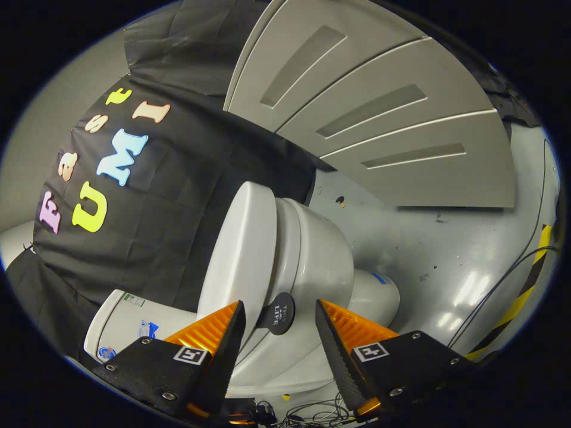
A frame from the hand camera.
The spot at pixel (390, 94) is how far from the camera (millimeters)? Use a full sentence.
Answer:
The spot at pixel (390, 94) has a depth from the camera of 146 mm.
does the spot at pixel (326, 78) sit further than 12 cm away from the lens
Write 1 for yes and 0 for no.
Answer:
1
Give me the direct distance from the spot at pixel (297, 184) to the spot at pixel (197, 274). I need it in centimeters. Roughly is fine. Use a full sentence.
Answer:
The 3D distance between the spot at pixel (297, 184) and the spot at pixel (197, 274) comes to 81 cm.
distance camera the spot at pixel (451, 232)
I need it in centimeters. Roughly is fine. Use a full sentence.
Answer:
From where the picture was taken, the spot at pixel (451, 232) is about 28 cm away.
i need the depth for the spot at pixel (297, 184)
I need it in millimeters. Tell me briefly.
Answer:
The depth of the spot at pixel (297, 184) is 1154 mm.
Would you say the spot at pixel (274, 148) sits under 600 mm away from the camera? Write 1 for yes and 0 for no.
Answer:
0
